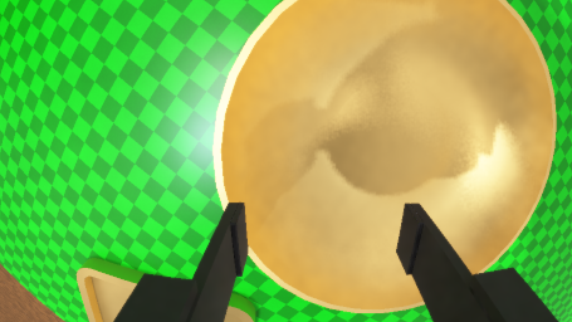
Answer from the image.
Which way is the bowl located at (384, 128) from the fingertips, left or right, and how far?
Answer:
3.2 cm to the right.
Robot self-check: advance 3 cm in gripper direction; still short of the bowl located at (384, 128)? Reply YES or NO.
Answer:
YES.
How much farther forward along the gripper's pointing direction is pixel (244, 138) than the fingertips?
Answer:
1.8 cm.
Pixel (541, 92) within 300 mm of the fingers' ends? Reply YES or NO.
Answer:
YES.
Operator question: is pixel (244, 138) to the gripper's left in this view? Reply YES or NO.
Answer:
YES.
